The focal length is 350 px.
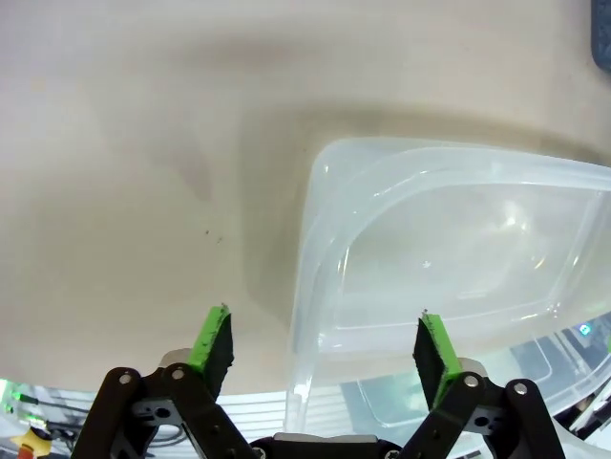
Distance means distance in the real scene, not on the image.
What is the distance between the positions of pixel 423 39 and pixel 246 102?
0.323 ft

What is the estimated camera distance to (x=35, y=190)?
0.511 feet

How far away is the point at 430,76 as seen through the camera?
0.166 metres

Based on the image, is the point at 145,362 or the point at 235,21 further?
the point at 145,362

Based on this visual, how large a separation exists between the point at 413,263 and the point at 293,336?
0.097 meters

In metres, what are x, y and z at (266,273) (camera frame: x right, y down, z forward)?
(-0.024, 0.024, 0.211)

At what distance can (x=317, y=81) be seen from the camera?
0.524 ft

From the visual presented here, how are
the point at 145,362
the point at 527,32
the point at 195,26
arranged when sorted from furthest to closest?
1. the point at 145,362
2. the point at 527,32
3. the point at 195,26

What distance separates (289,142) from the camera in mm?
173

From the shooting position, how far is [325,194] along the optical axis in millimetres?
191

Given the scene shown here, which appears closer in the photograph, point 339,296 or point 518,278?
point 339,296

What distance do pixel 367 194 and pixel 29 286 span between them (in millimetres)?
235

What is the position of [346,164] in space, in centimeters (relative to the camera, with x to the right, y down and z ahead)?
(2.2, -3.8, 18.4)

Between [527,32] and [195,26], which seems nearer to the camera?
[195,26]

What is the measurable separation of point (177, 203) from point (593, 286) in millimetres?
436

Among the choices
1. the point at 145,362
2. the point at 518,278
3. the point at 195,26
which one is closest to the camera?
the point at 195,26

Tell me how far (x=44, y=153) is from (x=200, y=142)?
92 millimetres

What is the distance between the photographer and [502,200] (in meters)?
0.215

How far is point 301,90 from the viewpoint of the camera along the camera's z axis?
16.1cm

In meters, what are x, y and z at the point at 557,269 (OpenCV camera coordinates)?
(0.239, 0.033, 0.268)

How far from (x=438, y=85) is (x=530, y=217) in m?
0.135

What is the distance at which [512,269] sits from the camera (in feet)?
0.825

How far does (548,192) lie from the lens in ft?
0.722
